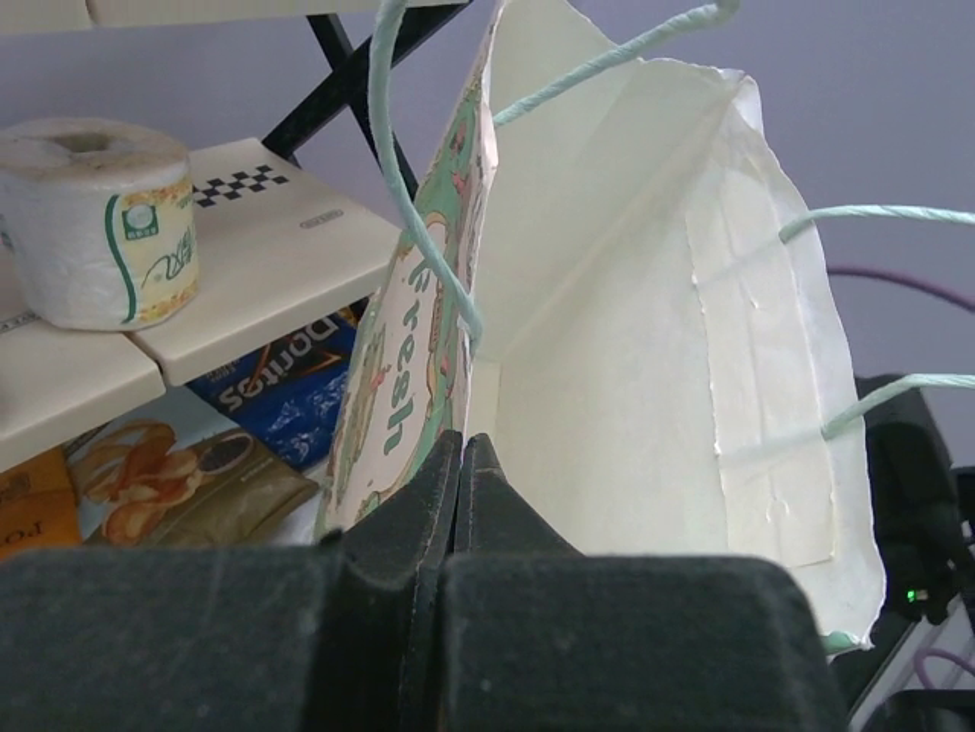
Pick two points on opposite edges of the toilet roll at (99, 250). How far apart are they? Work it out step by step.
Actual span ≈ 12.8 cm
Edge pixels: (99, 119), (99, 330)
Span in pixels = 330 − 119 = 211 px
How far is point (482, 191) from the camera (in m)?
0.158
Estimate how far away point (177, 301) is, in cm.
38.0
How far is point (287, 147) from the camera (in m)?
0.568
